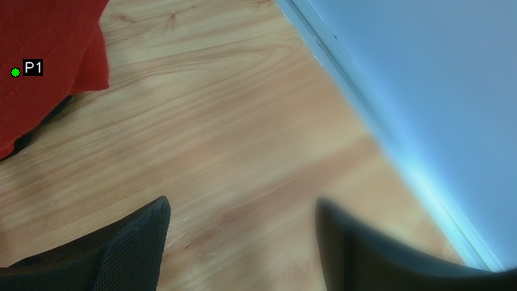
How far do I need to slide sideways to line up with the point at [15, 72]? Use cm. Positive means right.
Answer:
-5.9
